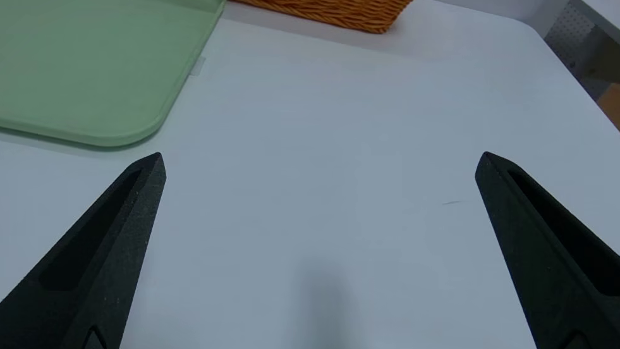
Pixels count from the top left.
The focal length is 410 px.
Operator: How far does the camera sit from point (79,186)?
A: 22.2 cm
B: 89.4 cm
C: 179.5 cm
D: 44.5 cm
Robot: A
Operator: Tell me how far into the scene point (265,48) sits, measured from the camera.
A: 60.3 cm
B: 38.5 cm
C: 147.4 cm
D: 94.2 cm
Robot: B
Operator: Okay, point (36,331) versus point (483,302): which one's closer to the camera?
A: point (483,302)
B: point (36,331)
Robot: B
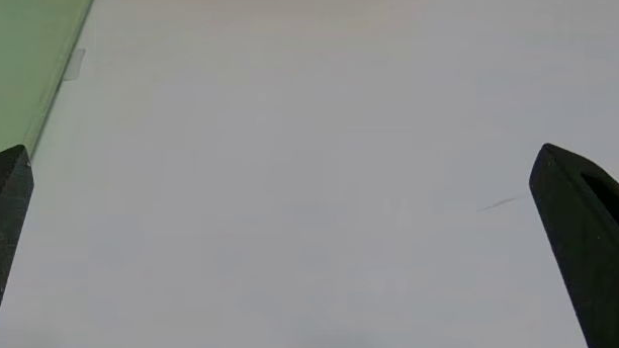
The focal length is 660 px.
Operator: How far does the camera sit from point (348,157)?
A: 133.9 cm
B: 14.1 cm
C: 63.2 cm
D: 29.9 cm
Robot: D
Operator: Tell me how far into the scene point (510,230) sits, measured from the camera.
A: 27.2 cm
B: 50.0 cm
Robot: A
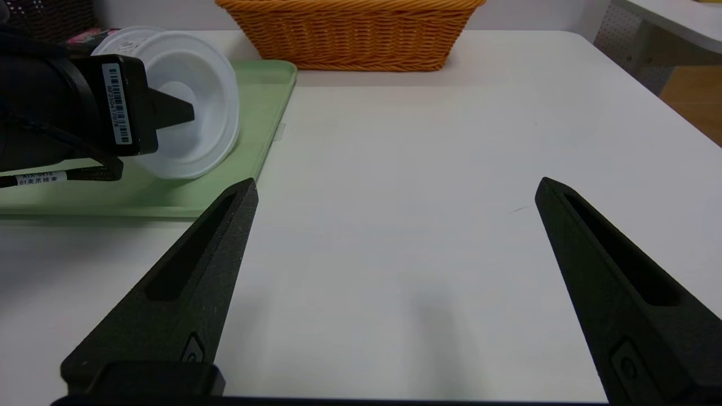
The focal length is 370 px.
Operator: How far does the camera sit from point (553,286)?
A: 22.0 cm
B: 38.1 cm
C: 66.2 cm
D: 114.9 cm
Robot: A
Operator: Tell me how far into the scene point (394,250) sits, measured from the camera.
A: 35.8 cm
B: 24.1 cm
Robot: B
